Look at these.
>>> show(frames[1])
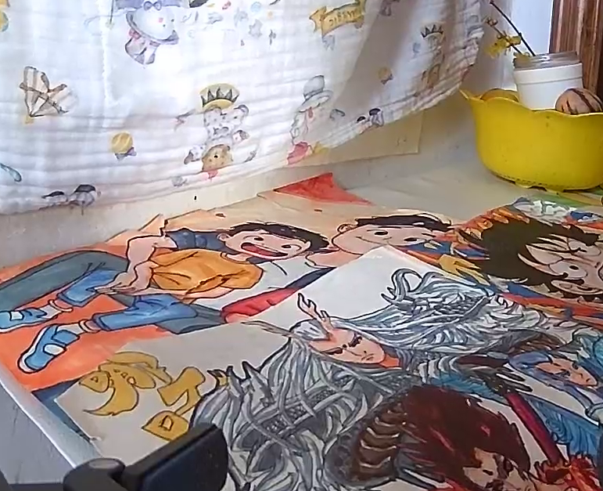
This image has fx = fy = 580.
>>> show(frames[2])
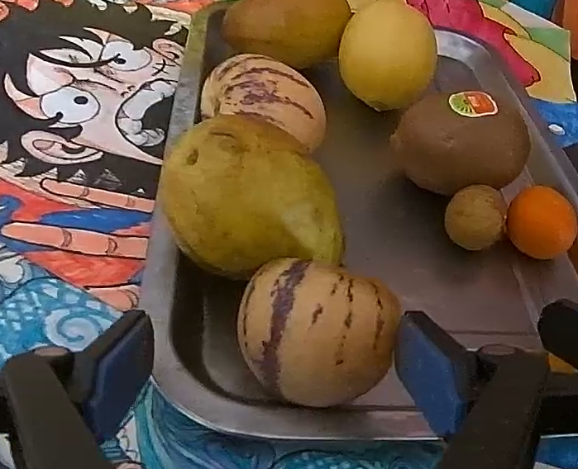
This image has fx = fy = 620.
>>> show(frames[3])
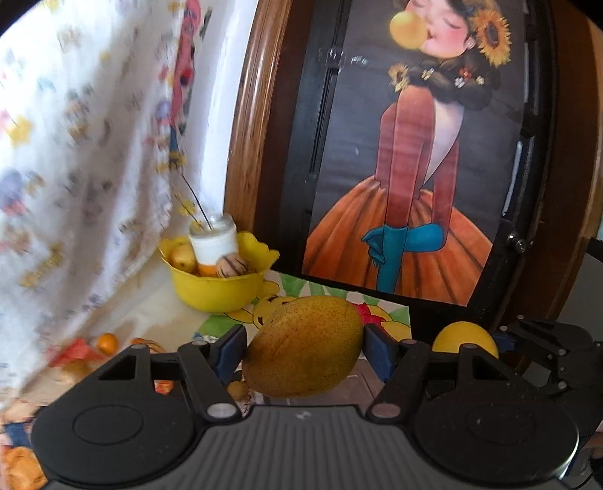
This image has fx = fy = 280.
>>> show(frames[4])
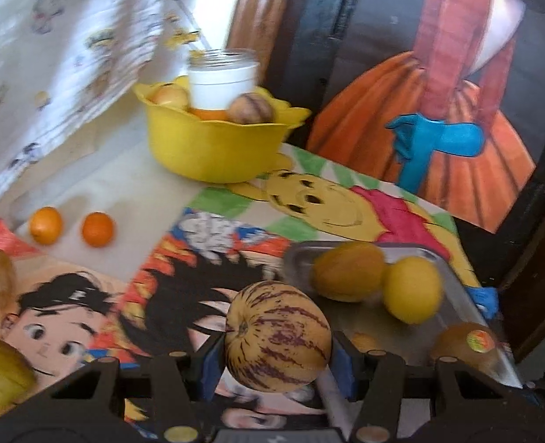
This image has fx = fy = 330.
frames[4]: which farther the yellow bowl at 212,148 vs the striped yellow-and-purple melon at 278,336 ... the yellow bowl
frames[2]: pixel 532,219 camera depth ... 0.253 meters
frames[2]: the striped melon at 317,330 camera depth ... 0.160 meters
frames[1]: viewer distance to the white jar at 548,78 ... 0.586 meters
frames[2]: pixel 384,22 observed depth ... 0.305 meters
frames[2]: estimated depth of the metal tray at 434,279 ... 0.248 meters
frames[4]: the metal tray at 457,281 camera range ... 0.320 meters
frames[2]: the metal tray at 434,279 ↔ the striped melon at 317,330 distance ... 0.103 meters
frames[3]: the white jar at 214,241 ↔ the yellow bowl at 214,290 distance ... 0.079 meters
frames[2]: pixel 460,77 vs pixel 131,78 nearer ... pixel 131,78
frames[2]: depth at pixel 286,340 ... 0.161 meters
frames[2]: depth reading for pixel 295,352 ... 0.160 meters
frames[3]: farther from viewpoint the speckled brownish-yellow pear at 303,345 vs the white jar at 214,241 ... the white jar
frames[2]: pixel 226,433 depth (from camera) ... 0.173 meters
